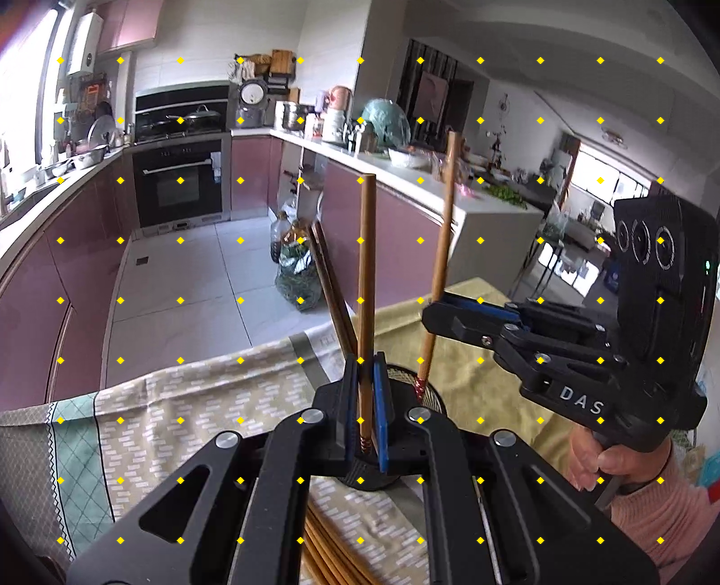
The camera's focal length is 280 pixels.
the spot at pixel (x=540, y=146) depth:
14.4 feet.
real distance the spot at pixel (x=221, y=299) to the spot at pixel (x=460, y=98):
13.7 feet.
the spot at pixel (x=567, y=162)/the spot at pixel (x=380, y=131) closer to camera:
The spot at pixel (x=380, y=131).
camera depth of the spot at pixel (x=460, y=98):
10.8 feet.
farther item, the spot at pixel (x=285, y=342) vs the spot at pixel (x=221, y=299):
The spot at pixel (x=221, y=299).
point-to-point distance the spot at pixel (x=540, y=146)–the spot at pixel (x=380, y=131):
16.8 feet.
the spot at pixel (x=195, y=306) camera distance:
4.4 feet.
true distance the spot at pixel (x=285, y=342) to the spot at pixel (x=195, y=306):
4.3 feet.
